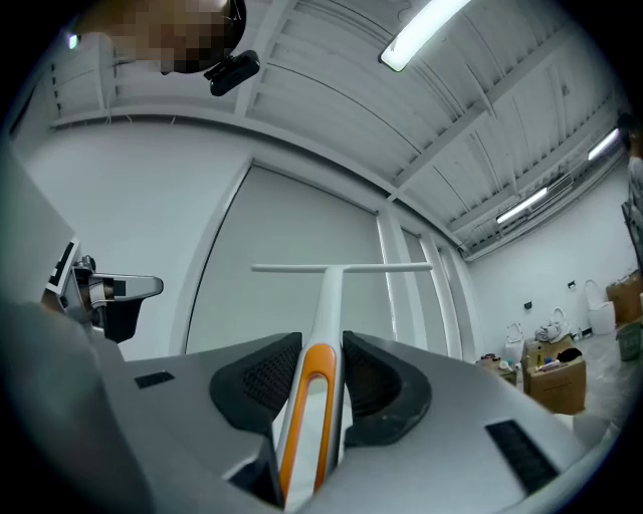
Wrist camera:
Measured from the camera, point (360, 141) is 1.289 meters away.
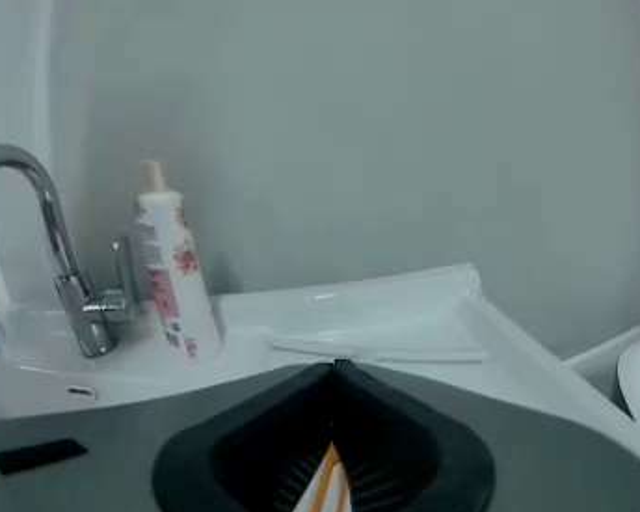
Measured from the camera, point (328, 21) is 0.351 meters away.
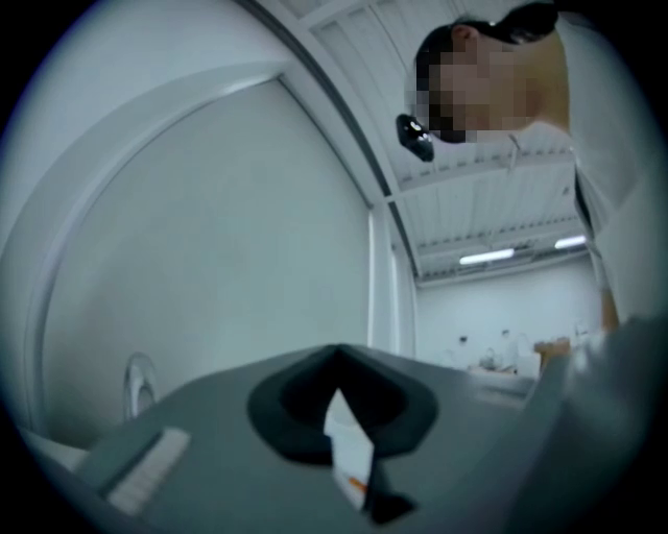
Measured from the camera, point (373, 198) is 1.610 meters away.
